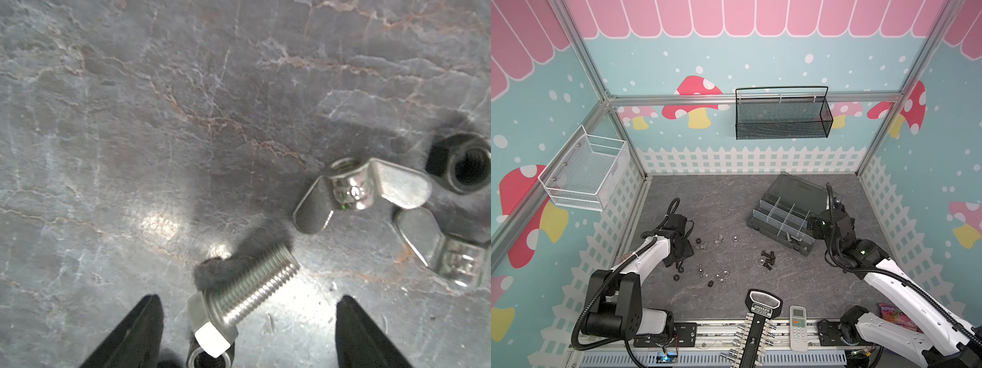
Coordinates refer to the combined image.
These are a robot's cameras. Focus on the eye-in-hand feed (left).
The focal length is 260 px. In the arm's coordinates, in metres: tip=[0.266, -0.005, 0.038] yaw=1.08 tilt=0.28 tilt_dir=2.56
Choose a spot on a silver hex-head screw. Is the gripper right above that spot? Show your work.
Silver hex-head screw: at (243, 293)
Where the gripper would land: (242, 277)
Error right in the image ≈ 0.001 m
Error up in the image ≈ -0.005 m
Image right, in the arm's axes = (cos(yaw), sin(yaw)) = (cos(1.08), sin(1.08)) = (0.471, 0.882)
Image up, in the arm's axes = (-sin(yaw), cos(yaw)) = (-0.882, 0.471)
Move = error right · image right + error up · image up = 0.001 · (0.471, 0.882) + (-0.005) · (-0.882, 0.471) = (0.005, -0.001) m
Goal = tip + move = (0.266, -0.005) + (0.005, -0.001) = (0.271, -0.006) m
Length of the move = √(0.005² + (-0.001)²) = 0.005 m
Lined up (within 0.02 m)? 0.005 < 0.02, so yes
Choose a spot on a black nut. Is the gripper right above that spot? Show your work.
Black nut: at (461, 163)
Where the gripper would land: (242, 277)
Error right in the image ≈ 0.092 m
Error up in the image ≈ 0.047 m
Image right, in the arm's axes = (cos(yaw), sin(yaw)) = (cos(1.08), sin(1.08)) = (0.471, 0.882)
Image up, in the arm's axes = (-sin(yaw), cos(yaw)) = (-0.882, 0.471)
Move = error right · image right + error up · image up = 0.092 · (0.471, 0.882) + 0.047 · (-0.882, 0.471) = (0.002, 0.103) m
Goal = tip + move = (0.266, -0.005) + (0.002, 0.103) = (0.268, 0.098) m
Length of the move = √(0.002² + 0.103²) = 0.103 m
Lined up (within 0.02 m)? 0.103 ≥ 0.02, so no
